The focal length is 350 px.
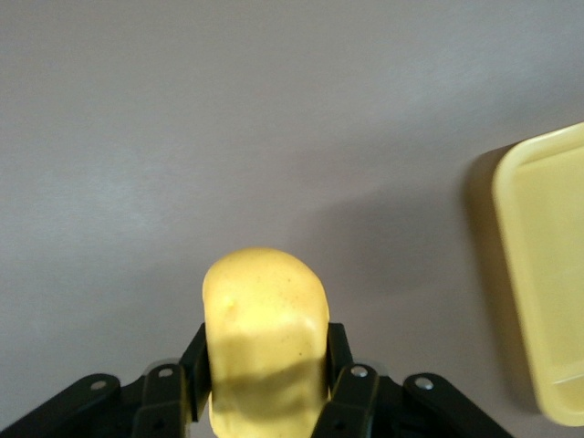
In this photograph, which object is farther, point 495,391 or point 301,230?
point 495,391

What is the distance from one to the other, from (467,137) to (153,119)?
0.27 m

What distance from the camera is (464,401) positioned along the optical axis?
0.10m

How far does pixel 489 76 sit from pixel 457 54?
3.3 cm

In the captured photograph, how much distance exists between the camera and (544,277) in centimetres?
30.8

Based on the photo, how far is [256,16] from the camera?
283 mm

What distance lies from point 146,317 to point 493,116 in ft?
1.14

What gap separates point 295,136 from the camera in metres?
0.30

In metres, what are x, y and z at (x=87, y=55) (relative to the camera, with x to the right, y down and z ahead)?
(-0.168, -0.136, 0.283)

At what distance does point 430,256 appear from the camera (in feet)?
1.02

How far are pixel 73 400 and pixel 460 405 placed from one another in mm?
109

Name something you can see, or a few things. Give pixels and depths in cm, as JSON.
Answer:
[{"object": "potato", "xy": [265, 319], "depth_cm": 13.4}]

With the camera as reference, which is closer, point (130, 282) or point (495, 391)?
point (130, 282)

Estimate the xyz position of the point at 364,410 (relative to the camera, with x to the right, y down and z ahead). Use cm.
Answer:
(1.8, 4.8, 9.0)

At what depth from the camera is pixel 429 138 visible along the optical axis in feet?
0.98

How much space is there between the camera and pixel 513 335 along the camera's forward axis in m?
0.31

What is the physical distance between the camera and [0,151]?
0.947 ft

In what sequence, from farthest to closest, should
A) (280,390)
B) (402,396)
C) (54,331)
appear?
(54,331), (280,390), (402,396)
